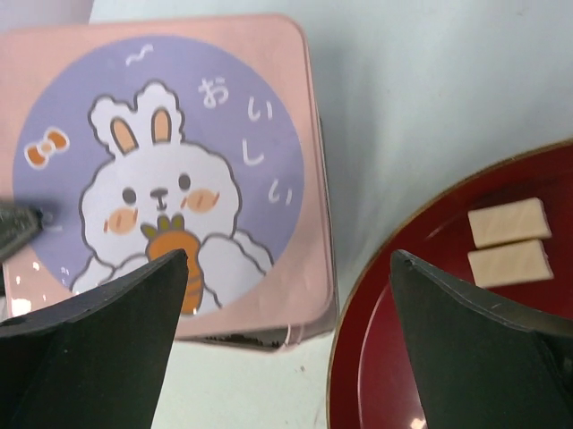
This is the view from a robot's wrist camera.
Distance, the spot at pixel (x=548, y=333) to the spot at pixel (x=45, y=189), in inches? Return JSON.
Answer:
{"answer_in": 8.9}
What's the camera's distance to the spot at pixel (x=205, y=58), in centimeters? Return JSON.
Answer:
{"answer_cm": 19.3}
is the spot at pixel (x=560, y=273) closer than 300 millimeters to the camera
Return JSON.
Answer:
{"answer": true}
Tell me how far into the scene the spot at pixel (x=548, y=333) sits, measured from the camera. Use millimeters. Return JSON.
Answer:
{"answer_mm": 60}
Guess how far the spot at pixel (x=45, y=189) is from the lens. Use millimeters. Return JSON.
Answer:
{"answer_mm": 191}
